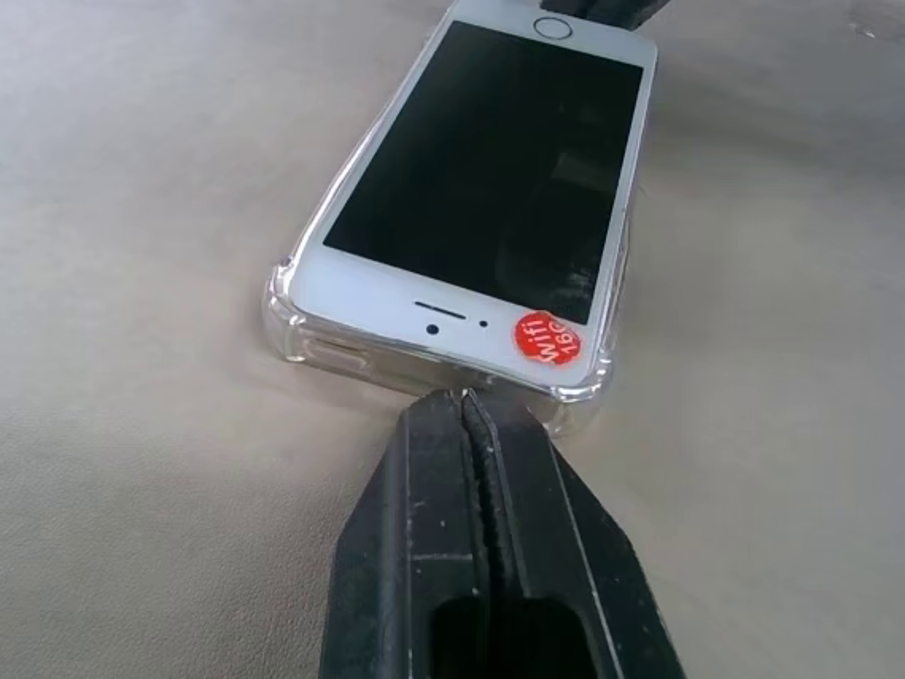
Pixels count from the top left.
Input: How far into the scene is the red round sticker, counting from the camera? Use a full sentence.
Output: Seen from the camera, the red round sticker lies at a depth of 0.106 metres.
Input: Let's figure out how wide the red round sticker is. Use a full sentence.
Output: Edge to edge, the red round sticker spans 0.012 metres.
